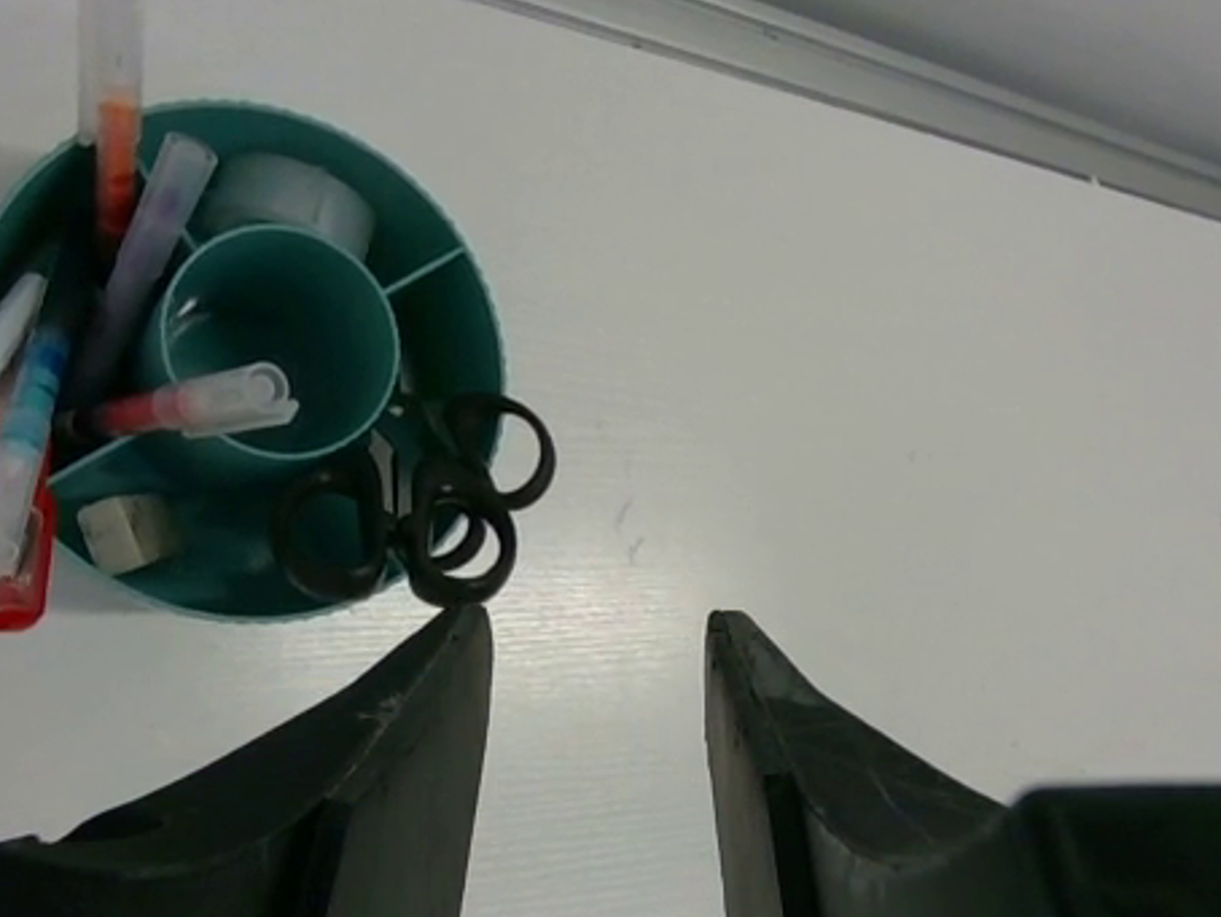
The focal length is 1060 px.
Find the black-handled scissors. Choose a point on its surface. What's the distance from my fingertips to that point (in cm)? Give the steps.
Where the fingertips would meet: at (592, 630), depth ≈ 14.9 cm
Black-handled scissors: at (445, 445), depth ≈ 31.9 cm
Ahead = object depth - fingertip depth = 31.9 - 14.9 = 17.0 cm
Right of the fingertips ≈ -5.1 cm
Down from the fingertips ≈ -3.7 cm
Distance = √(ahead² + right² + down²) = √(17.0² + (-5.1)² + (-3.7)²) = 18.1 cm
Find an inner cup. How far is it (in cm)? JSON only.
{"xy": [278, 297], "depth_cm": 31.6}
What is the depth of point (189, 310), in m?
0.32
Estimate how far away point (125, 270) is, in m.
0.28
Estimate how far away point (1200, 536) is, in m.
0.68
